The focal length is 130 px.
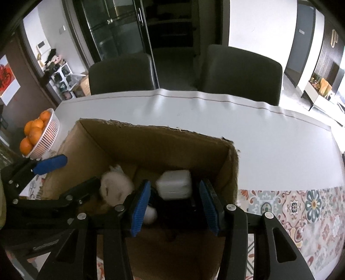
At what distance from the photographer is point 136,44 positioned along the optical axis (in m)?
1.01

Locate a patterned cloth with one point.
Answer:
[302, 207]

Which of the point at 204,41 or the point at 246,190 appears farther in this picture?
the point at 204,41

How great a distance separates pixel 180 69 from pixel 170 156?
1.98 meters

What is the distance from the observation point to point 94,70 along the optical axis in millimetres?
458

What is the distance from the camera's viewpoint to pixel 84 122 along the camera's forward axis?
17.2cm

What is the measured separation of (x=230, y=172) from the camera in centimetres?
12.0

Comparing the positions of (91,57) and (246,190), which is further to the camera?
(91,57)

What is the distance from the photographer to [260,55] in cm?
37.4

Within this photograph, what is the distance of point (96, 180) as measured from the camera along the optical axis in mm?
122

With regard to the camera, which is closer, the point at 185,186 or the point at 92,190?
the point at 92,190

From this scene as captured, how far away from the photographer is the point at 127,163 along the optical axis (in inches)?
10.56

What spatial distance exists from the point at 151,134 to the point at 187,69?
1975 millimetres

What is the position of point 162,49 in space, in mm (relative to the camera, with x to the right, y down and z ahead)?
(-275, -2202, 2367)

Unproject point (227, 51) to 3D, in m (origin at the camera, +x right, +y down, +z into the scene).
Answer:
(0.220, -0.401, 0.411)

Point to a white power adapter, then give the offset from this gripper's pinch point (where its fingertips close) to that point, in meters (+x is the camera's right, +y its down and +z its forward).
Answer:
(174,183), offset (0.000, 0.014, 0.056)

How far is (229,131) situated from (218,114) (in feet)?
0.20

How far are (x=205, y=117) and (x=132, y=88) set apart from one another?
32.1 centimetres

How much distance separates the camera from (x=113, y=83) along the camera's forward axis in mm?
478
